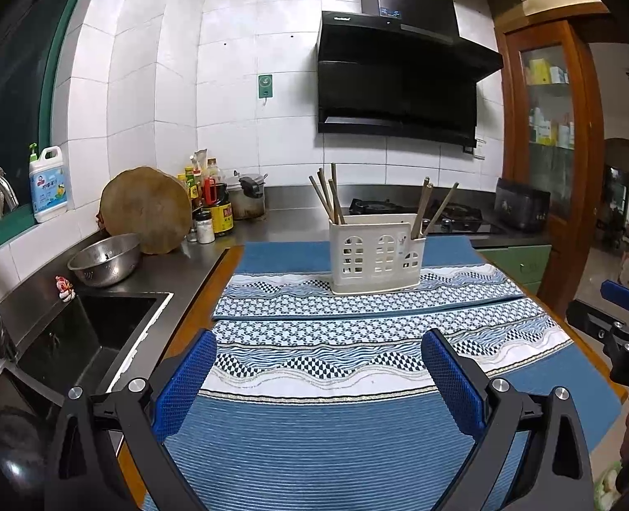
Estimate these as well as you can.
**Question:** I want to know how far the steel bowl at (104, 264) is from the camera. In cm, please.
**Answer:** 52.4 cm

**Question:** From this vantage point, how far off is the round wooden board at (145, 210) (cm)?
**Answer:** 70.1 cm

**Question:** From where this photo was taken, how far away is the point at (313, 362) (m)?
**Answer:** 0.339 m

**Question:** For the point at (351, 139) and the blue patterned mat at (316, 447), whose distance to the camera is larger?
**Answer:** the point at (351, 139)

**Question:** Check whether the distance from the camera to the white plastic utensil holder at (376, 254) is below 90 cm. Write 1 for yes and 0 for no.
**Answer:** 1

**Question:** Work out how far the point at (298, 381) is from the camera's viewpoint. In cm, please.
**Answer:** 30.8 cm

